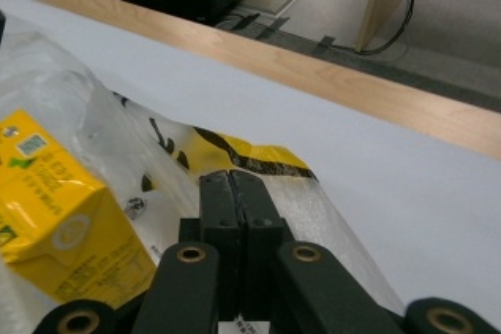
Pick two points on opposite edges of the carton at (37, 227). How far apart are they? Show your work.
Actual span ≈ 3.8 cm
Endpoints: (0, 252), (104, 183)
Span in the image = √((104 - 0)² + (252 - 183)²) = 125 px
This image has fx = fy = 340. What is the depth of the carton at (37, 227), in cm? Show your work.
Distance = focal length · actual span / span in the image = 340 · 3.8 / 125 = 10.3 cm
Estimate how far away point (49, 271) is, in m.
0.12
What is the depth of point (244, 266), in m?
0.08
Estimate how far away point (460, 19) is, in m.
1.47
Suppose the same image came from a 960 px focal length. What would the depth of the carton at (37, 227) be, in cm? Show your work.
Distance = focal length · actual span / span in the image = 960 · 3.8 / 125 = 29.2 cm
